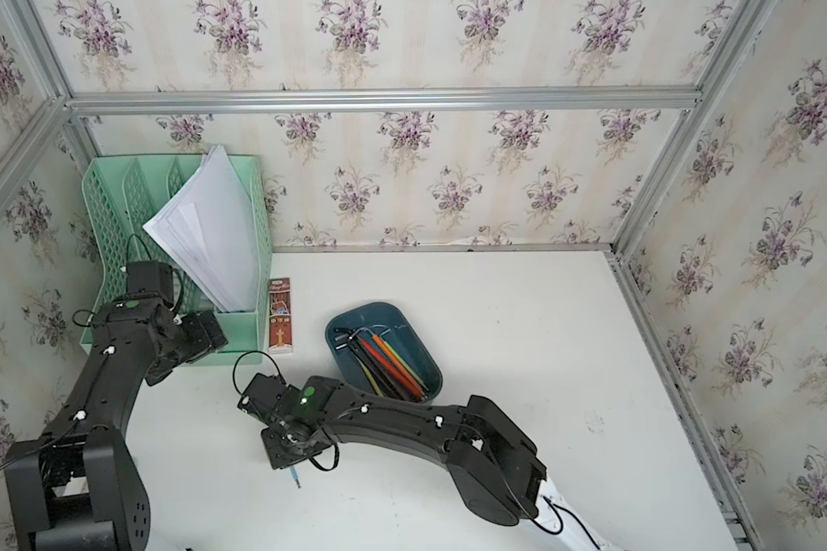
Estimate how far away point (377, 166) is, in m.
1.11
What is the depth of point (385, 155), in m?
1.10
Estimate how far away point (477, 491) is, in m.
0.54
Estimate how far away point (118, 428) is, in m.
0.50
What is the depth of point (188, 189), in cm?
93.1
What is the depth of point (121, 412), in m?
0.52
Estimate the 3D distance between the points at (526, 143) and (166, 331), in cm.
82.0
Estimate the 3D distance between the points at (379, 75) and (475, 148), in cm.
26.2
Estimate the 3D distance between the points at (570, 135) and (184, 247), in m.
0.81
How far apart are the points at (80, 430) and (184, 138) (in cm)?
74.3
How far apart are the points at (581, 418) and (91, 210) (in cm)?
101.9
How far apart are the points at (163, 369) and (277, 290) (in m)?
0.39
